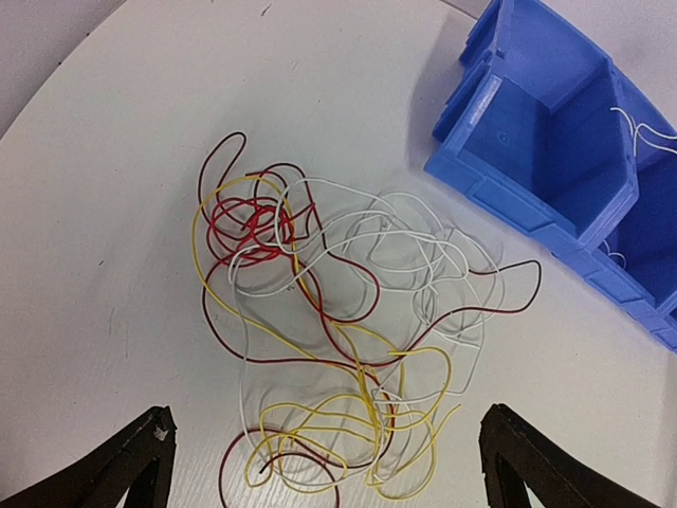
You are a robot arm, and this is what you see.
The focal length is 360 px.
<question>Could you estimate how far the point at 168,118 is from the camera?</question>
<answer>26.1 centimetres.</answer>
<question>Could you estimate how far the point at 58,304 is from the camera?</question>
<answer>20.0 centimetres.</answer>
<question>Could you estimate how far the point at 622,85 is from the camera?</question>
<answer>29.3 centimetres.</answer>
<question>Could you estimate how far the point at 119,274 is from the camera?</question>
<answer>21.8 centimetres.</answer>
<question>Could you estimate how far the point at 49,165 is from the camera?</question>
<answer>22.4 centimetres.</answer>
<question>Could you estimate how far the point at 414,236 is from the camera?</question>
<answer>27.9 centimetres.</answer>
<question>What's the distance to the point at 316,325 from the camera position?</question>
<answer>24.1 centimetres.</answer>
<question>How far do you reckon the point at 316,325 is from the point at 168,118?</question>
<answer>20.0 centimetres.</answer>
